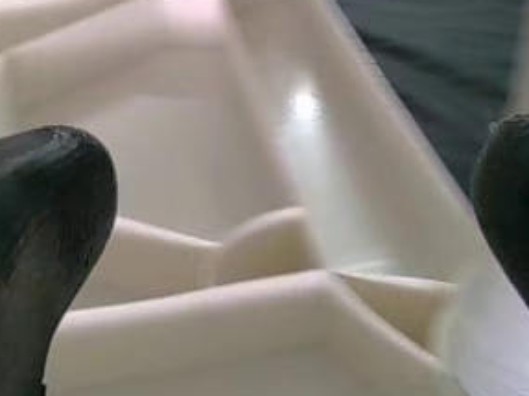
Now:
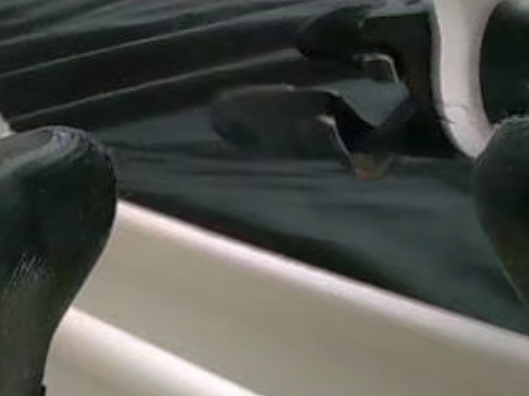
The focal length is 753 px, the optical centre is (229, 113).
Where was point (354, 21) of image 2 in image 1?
moved
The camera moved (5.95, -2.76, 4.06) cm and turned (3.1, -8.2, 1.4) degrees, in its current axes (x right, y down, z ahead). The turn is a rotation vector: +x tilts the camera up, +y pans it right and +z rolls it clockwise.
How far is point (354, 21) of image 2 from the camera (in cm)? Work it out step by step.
Match in image 1: it moved, so can't triangulate
Depth ≈ 27.7 cm
